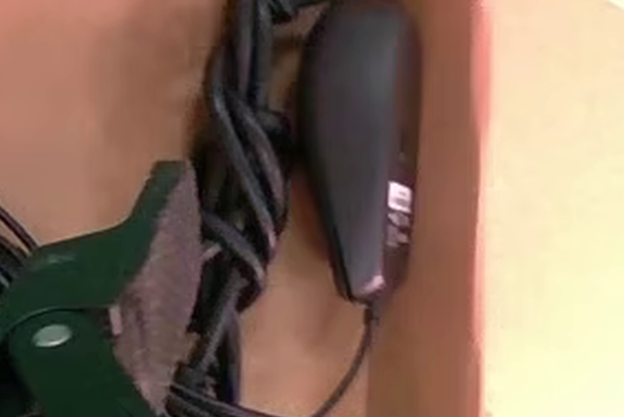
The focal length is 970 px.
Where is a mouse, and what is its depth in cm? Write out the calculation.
Position in the image: (362, 142)
Opposite edges: (297, 142), (412, 147)
Size in pixels = √((412 − 297)² + (147 − 142)²) = 115 px
Real size ≈ 3.8 cm
Depth = focal length × real size ÷ size in pixels = 970 × 3.8 ÷ 115 = 32.1 cm
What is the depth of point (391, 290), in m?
0.323
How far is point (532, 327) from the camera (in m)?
0.381
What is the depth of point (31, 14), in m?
0.289
